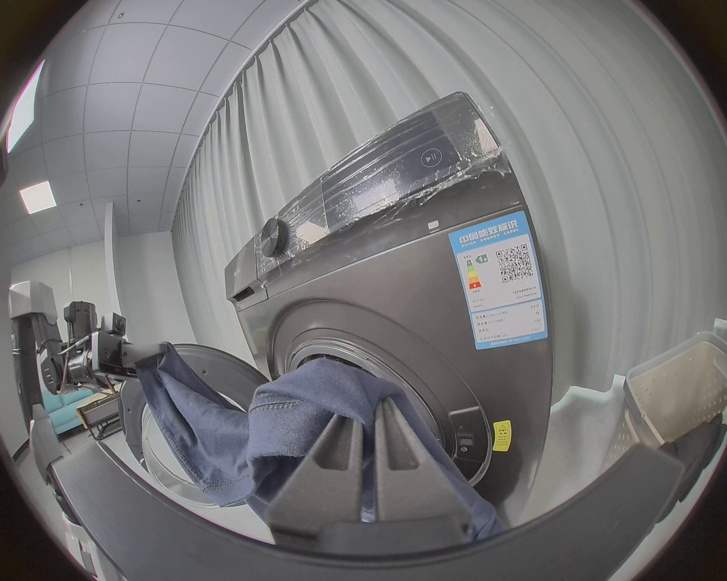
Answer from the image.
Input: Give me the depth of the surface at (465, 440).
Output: 7.7 in.
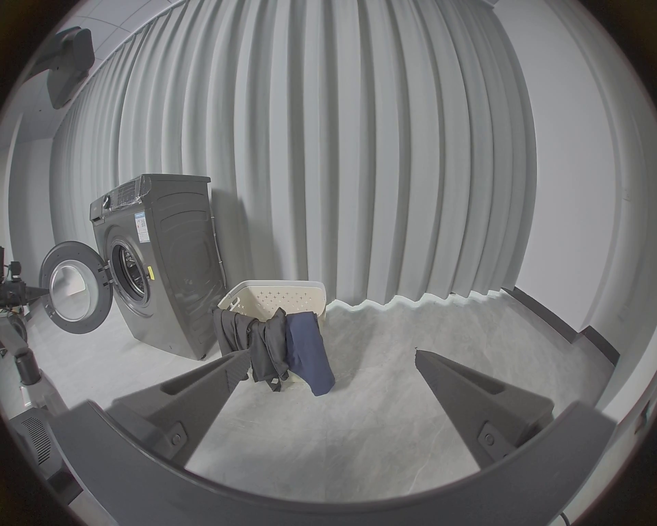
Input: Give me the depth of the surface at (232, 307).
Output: 25.5 in.
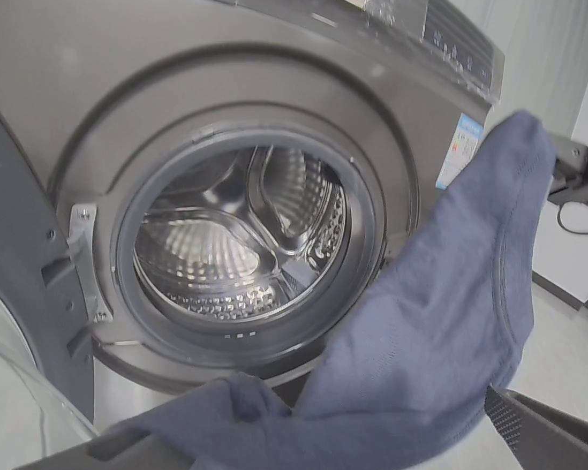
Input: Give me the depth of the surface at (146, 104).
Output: 8.5 in.
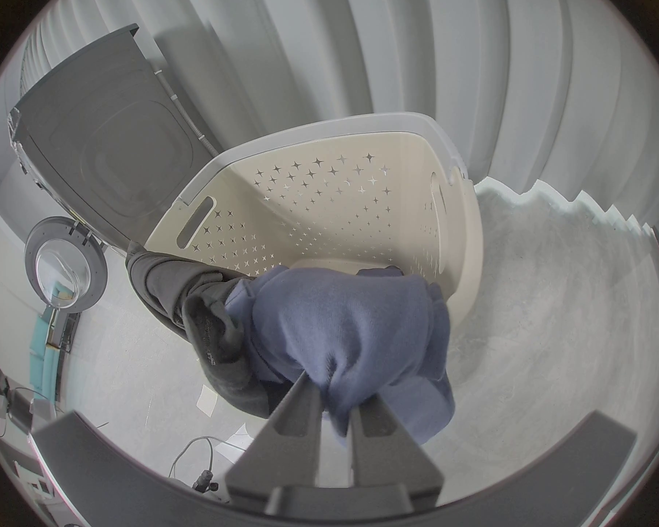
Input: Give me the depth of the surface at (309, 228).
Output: 17.1 in.
